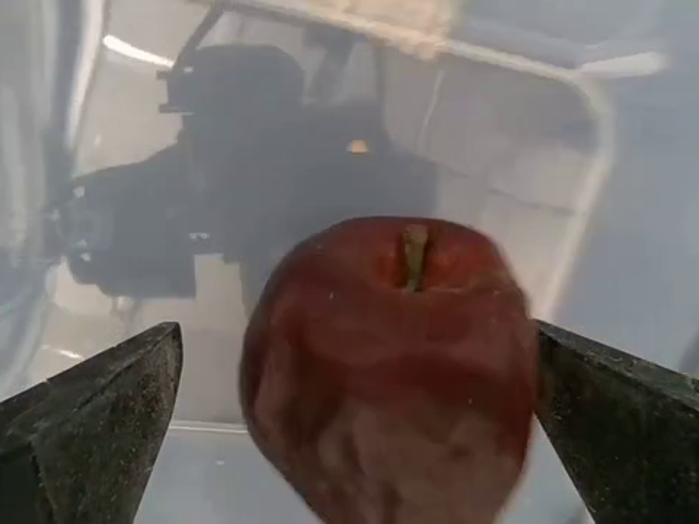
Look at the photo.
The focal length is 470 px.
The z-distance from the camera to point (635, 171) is 15.8 cm.
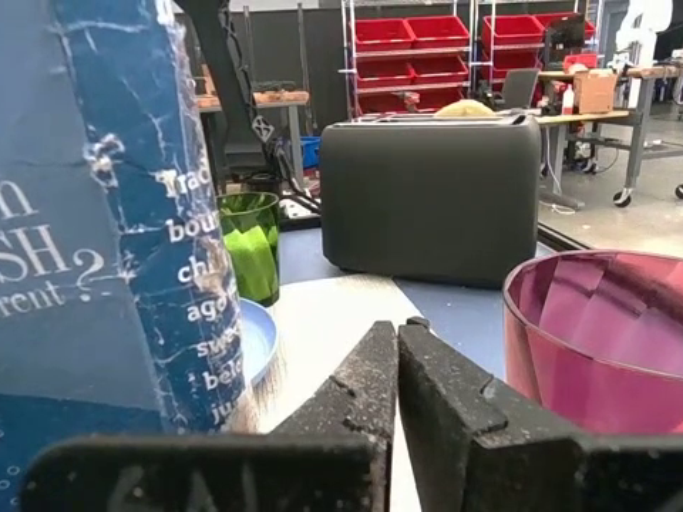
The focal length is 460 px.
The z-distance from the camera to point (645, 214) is 284.4 cm.
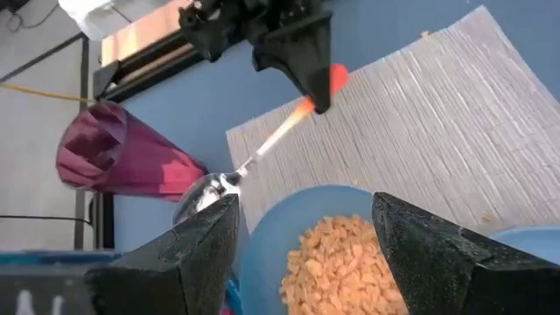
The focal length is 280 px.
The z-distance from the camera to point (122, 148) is 26.1 cm.
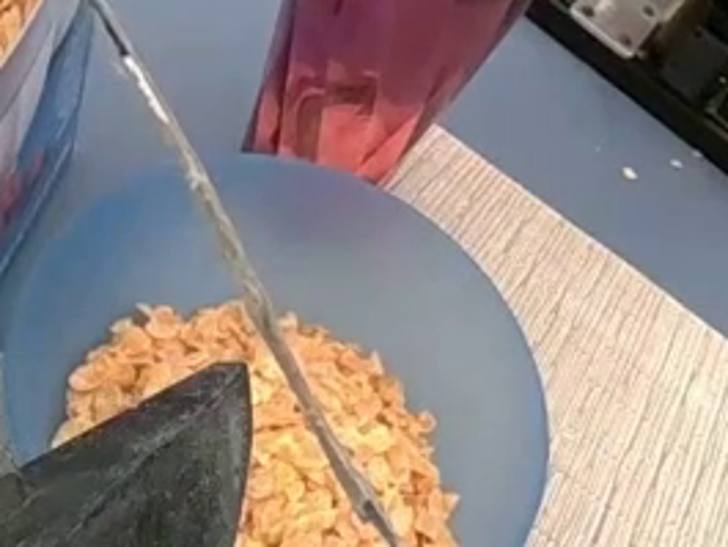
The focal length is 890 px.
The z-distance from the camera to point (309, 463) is 29.0 cm.
